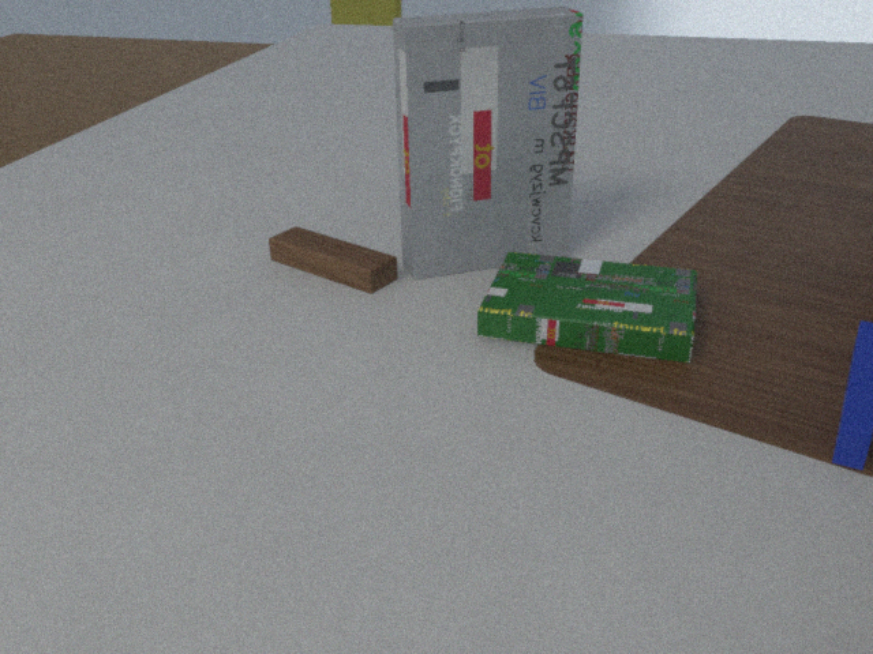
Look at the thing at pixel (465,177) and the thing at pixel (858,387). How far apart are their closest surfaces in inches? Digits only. 5.7
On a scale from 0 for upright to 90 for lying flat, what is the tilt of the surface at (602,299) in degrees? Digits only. 90
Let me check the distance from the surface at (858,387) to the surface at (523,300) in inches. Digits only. 5.3
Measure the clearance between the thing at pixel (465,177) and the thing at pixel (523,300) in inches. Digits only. 0.6
